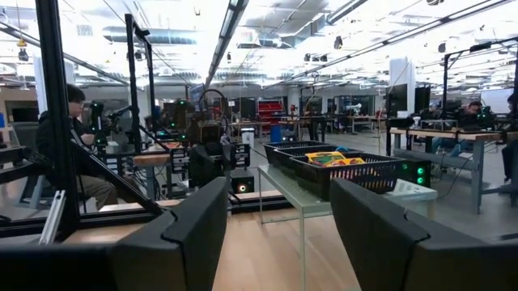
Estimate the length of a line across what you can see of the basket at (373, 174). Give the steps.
Real span: about 15.9 cm
Edge pixels: (297, 179), (397, 172)
Span in pixels = sqrt((397 - 297)^2 + (179 - 172)^2) = 100 px
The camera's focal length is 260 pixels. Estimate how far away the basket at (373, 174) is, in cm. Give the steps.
Depth = focal length * real span / span in pixels = 260 * 15.9 / 100 = 41.3 cm
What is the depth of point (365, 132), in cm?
537.5
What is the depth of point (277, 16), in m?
4.544
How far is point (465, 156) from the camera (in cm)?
303.1
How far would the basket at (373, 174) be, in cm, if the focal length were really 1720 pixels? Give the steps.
Depth = focal length * real span / span in pixels = 1720 * 15.9 / 100 = 273.5 cm
